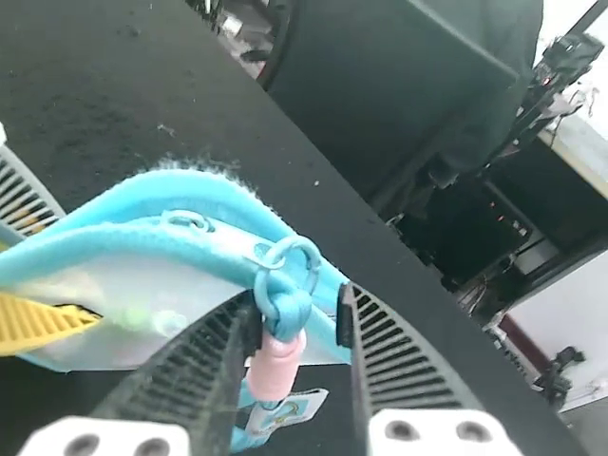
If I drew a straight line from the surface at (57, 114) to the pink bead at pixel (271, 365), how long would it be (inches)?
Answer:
15.0
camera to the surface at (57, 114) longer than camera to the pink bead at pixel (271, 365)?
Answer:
yes
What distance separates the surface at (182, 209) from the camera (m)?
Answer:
0.132
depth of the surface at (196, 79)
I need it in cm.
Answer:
54.8
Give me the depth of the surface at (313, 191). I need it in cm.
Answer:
50.7
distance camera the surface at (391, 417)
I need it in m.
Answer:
0.078
